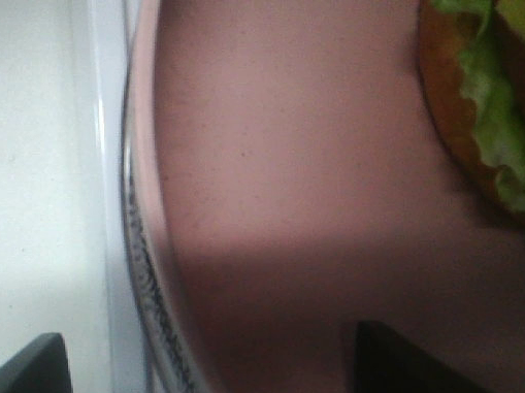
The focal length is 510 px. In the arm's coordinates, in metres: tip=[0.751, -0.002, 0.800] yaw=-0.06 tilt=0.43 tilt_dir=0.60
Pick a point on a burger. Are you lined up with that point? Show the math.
Burger: pixel (477, 43)
Spot straight below the gripper: (206, 363)
Error right in the picture ≈ 0.053 m
Error up in the picture ≈ 0.071 m
Picture right, in the arm's axes = (cos(yaw), sin(yaw)) = (cos(-0.06), sin(-0.06)) = (0.998, -0.060)
Picture up, in the arm's axes = (-sin(yaw), cos(yaw)) = (0.060, 0.998)
Move = error right × picture right + error up × picture up = 0.053 × (0.998, -0.060) + 0.071 × (0.060, 0.998) = (0.057, 0.068) m
Target = tip + move = (0.751, -0.002) + (0.057, 0.068) = (0.808, 0.066) m
Length of the move = √(0.057² + 0.068²) = 0.089 m
Lined up (within 0.02 m)? 0.089 ≥ 0.02, so no
